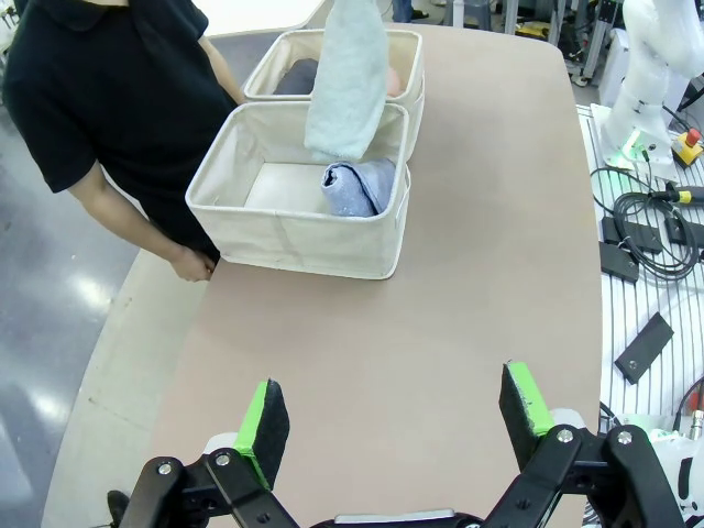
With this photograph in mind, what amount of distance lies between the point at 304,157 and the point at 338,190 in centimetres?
22.8

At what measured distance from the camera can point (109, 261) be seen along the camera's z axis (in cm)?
179.1

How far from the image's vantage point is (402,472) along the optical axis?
0.44 m

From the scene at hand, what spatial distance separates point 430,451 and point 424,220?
0.34m

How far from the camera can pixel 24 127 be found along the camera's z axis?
17.49 inches

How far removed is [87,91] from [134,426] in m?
1.33

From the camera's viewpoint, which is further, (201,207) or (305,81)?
(305,81)

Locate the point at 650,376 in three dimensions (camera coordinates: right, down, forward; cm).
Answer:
(55.2, 19.8, 56.8)

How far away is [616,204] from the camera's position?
73.8 cm

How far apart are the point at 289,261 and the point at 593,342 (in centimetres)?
45.5

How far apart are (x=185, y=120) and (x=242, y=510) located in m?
0.72

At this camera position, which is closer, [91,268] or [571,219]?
[571,219]

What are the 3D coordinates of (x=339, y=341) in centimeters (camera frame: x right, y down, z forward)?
(-1.6, 9.8, 53.4)

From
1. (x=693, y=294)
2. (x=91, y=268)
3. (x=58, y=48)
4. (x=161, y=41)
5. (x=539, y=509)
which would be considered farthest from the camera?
(x=91, y=268)

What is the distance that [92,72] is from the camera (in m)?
0.47

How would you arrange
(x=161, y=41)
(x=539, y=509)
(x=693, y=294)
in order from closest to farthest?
(x=539, y=509)
(x=161, y=41)
(x=693, y=294)

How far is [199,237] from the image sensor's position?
83.8 centimetres

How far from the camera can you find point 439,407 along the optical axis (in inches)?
18.72

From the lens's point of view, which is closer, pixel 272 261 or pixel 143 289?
pixel 272 261

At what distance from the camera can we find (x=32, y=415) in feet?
4.62

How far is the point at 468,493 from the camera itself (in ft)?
1.37

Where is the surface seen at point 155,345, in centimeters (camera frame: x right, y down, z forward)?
(-81.8, 32.1, 151.4)

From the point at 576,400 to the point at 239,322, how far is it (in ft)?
1.59
